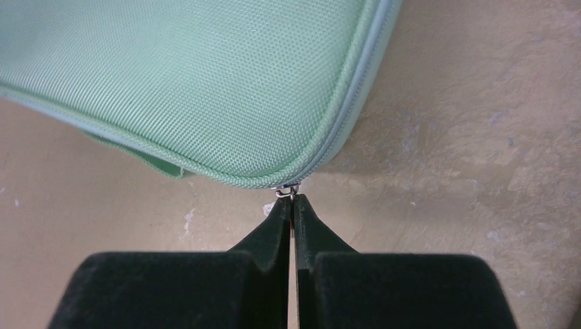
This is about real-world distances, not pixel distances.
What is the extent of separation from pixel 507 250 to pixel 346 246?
0.16 meters

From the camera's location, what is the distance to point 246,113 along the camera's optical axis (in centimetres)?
12.2

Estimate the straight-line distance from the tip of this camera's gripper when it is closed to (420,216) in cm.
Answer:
10.1

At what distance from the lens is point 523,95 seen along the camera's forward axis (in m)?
0.18

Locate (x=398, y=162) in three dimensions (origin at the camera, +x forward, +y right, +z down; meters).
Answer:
(0.202, 0.070, -0.005)

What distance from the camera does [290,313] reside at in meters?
0.09

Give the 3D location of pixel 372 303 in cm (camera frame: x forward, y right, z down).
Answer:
(3.1, 0.8, 1.4)

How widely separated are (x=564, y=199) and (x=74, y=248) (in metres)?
0.39

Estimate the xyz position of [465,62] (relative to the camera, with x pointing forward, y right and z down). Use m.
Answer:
(0.189, 0.109, -0.069)

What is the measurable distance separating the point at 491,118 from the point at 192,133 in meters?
0.18

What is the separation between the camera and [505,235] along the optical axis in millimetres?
190

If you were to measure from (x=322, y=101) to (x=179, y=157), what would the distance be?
0.06 metres

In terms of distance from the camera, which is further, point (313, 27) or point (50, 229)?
point (50, 229)

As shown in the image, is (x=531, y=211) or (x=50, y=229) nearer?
(x=531, y=211)

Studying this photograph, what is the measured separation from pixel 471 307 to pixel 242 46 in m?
0.12

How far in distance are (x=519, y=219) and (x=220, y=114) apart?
193 mm

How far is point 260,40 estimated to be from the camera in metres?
0.12

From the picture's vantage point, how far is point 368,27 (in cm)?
11.6

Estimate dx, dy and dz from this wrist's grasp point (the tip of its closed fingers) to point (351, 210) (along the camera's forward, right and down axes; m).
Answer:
(0.062, 0.041, 0.013)

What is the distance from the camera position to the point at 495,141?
18.8 centimetres

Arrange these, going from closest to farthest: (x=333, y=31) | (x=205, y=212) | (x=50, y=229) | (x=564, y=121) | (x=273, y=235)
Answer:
1. (x=273, y=235)
2. (x=333, y=31)
3. (x=564, y=121)
4. (x=205, y=212)
5. (x=50, y=229)

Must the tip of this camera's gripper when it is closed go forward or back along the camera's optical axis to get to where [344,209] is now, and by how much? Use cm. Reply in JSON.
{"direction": "forward", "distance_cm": 6.3}

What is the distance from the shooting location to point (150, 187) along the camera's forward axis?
9.80 inches

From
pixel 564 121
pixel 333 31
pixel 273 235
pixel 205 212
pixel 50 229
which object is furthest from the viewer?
pixel 50 229

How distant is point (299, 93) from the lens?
4.65 inches

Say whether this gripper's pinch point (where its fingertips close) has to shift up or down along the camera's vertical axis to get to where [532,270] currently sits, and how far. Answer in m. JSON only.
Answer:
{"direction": "down", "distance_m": 0.049}

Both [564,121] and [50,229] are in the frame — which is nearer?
[564,121]
